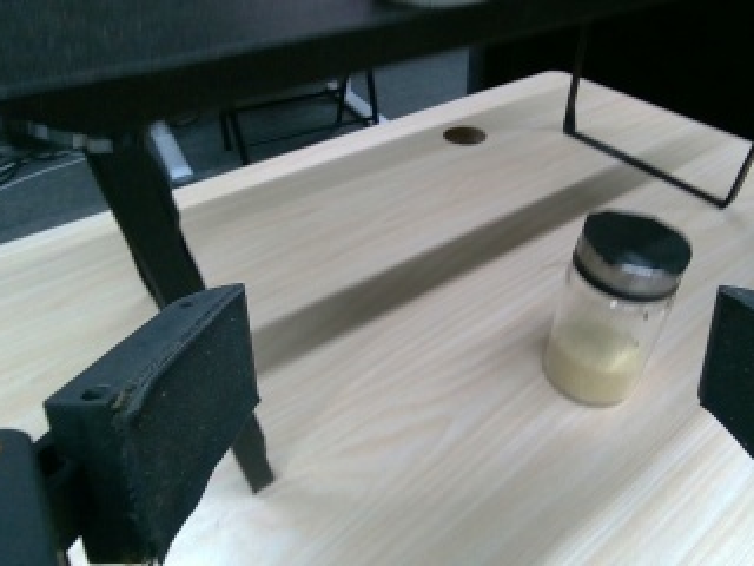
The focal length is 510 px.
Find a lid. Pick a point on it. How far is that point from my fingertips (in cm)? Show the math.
Where the fingertips would meet: at (477, 317), depth ≈ 11.4 cm
Lid: at (632, 253), depth ≈ 25.1 cm
Ahead = object depth - fingertip depth = 25.1 - 11.4 = 13.7 cm
Right of the fingertips ≈ 8.8 cm
Down from the fingertips ≈ -2.2 cm
Total distance = √(ahead² + right² + down²) = √(13.7² + 8.8² + (-2.2)²) = 16.4 cm
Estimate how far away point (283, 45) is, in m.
0.154
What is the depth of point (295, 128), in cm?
195.3
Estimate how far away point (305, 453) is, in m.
0.289
